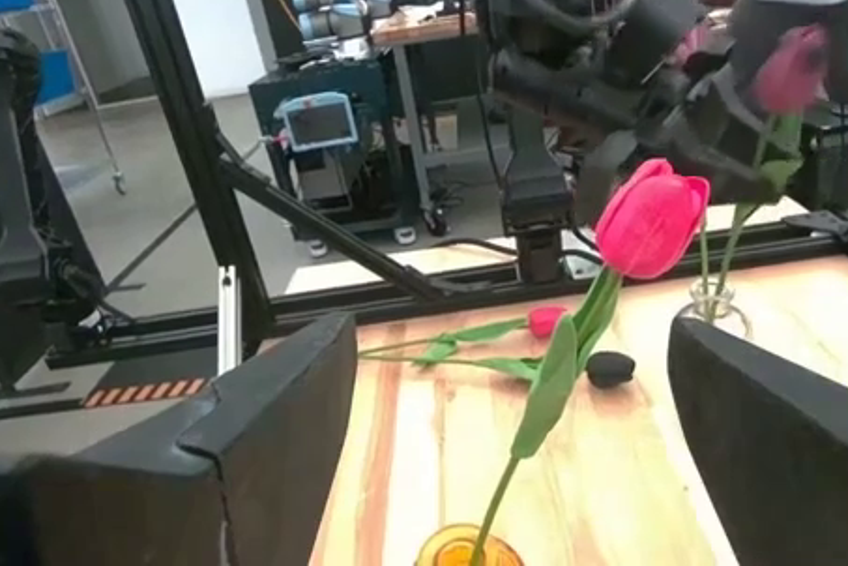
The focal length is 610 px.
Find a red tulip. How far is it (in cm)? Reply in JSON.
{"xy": [646, 229], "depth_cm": 21.2}
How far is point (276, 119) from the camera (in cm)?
267.6
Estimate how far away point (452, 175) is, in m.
3.533
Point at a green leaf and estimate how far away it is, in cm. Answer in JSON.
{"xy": [555, 381], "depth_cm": 25.0}
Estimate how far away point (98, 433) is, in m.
1.963
